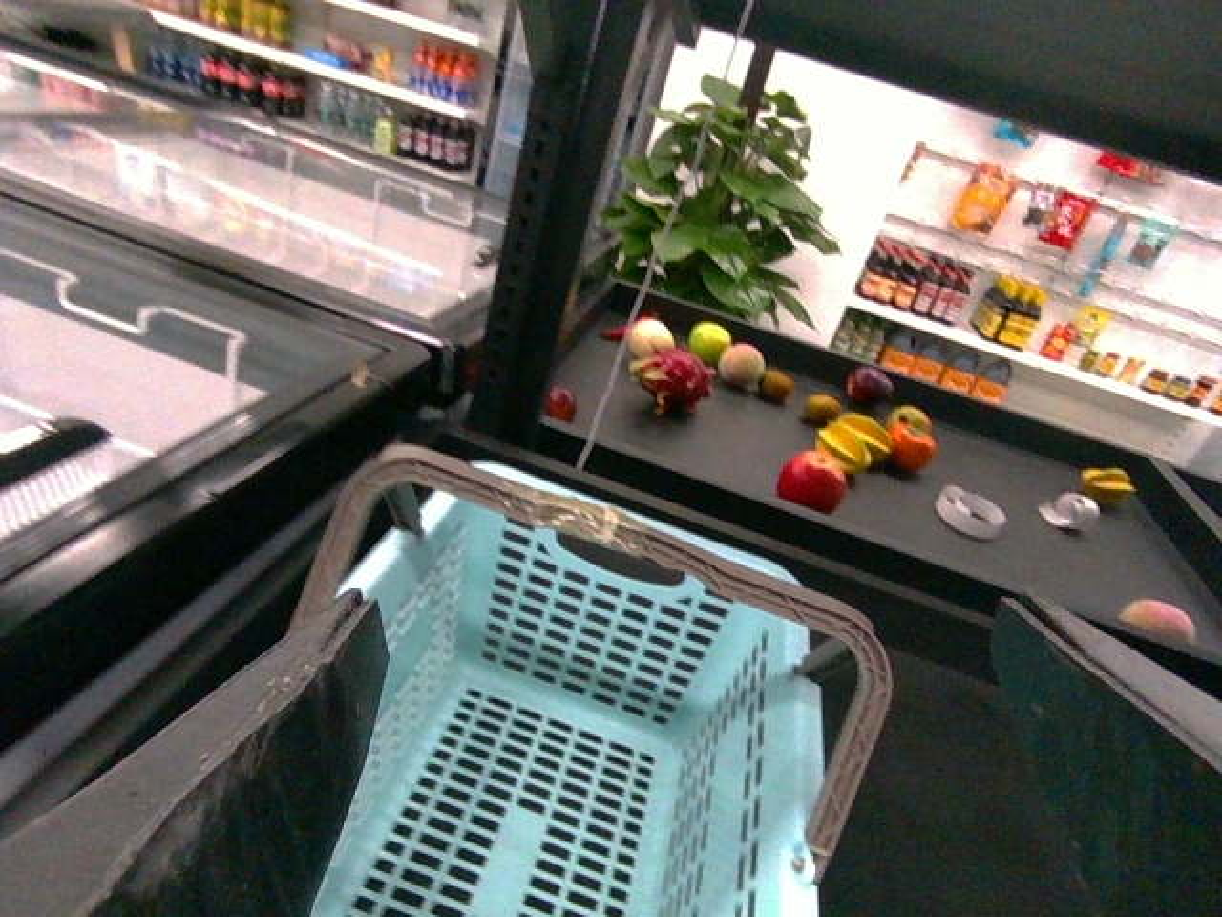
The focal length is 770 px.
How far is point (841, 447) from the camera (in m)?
1.257
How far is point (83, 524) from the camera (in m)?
0.496
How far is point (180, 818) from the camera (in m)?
0.063
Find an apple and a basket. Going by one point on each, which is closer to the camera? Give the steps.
Apple: pixel (812, 482), depth ≈ 109.1 cm
Basket: pixel (596, 744), depth ≈ 65.3 cm
Comparison: 65.3 < 109.1
Answer: basket
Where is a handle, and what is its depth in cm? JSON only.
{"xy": [524, 505], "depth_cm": 37.5}
